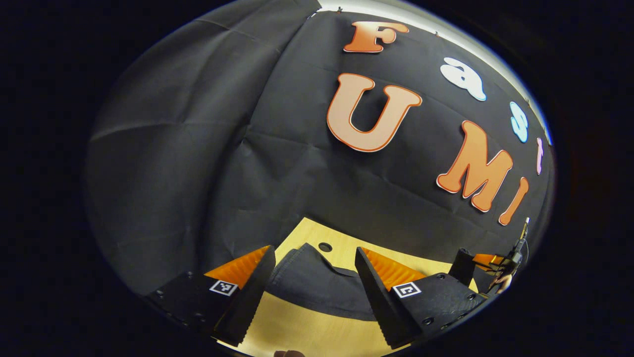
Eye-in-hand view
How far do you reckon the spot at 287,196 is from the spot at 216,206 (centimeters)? 35.2 centimeters
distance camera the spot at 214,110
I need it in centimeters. 43.2 centimeters
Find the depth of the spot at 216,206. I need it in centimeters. 61.9 centimeters
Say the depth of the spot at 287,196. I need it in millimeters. 755 millimeters
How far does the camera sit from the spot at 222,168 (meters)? 0.583 meters
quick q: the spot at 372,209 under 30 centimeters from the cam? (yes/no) No
